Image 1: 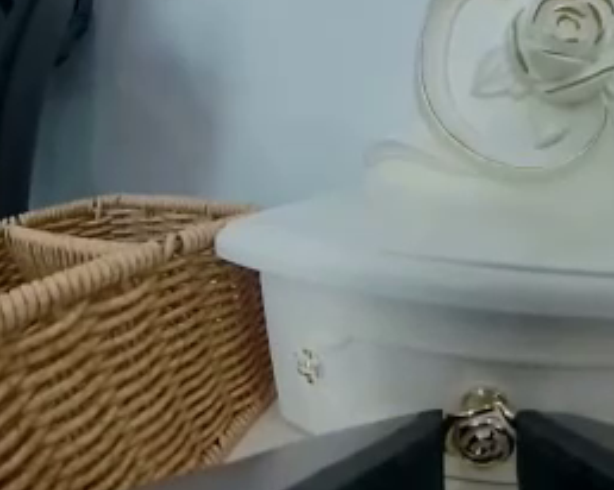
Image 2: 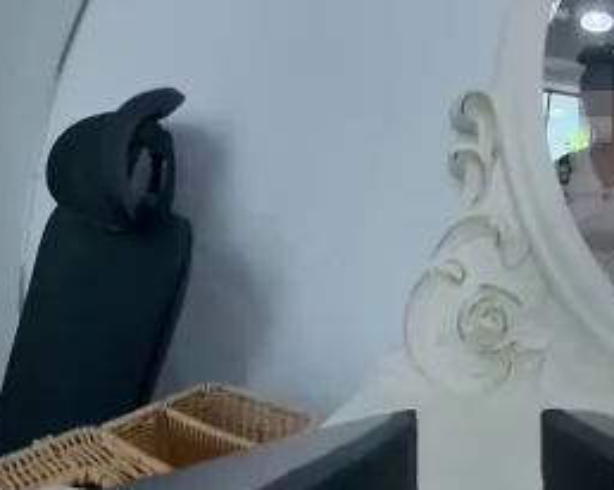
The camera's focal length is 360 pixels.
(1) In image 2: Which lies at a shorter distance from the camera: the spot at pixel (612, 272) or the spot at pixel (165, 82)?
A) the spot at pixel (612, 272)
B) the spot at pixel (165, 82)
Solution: A
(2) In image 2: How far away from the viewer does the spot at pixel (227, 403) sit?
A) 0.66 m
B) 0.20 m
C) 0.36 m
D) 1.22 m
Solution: C
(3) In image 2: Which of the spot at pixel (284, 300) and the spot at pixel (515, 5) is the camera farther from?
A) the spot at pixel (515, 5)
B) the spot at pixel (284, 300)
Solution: B
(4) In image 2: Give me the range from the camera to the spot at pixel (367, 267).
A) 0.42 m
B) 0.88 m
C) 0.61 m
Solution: A
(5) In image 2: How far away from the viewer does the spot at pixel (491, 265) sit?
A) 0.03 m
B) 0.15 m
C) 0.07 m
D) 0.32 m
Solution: D
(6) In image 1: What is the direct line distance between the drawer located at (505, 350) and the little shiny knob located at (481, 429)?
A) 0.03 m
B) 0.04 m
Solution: A
